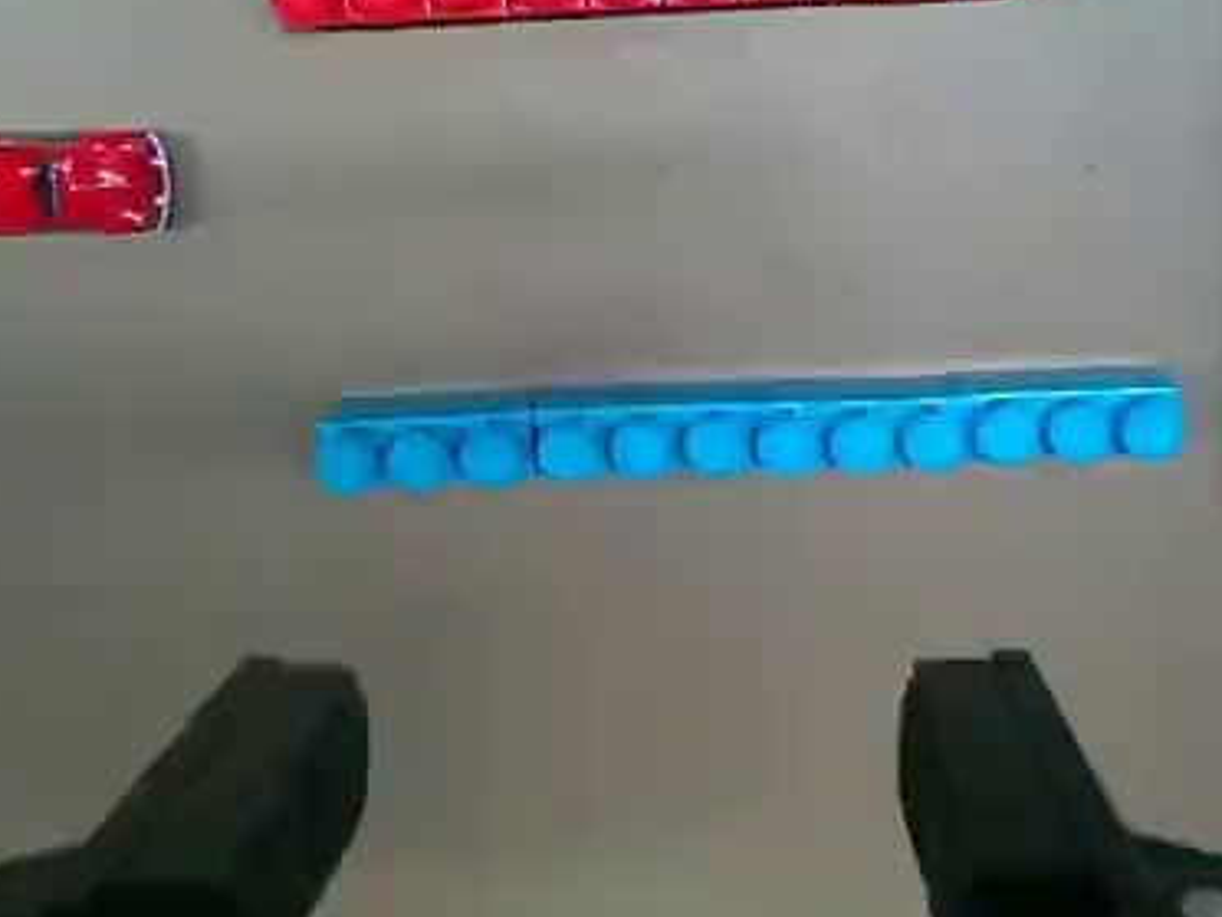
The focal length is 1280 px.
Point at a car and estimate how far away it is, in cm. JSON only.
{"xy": [37, 185], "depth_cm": 52.8}
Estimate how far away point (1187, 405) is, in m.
0.598
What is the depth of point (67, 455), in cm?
59.2
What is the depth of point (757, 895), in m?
0.644
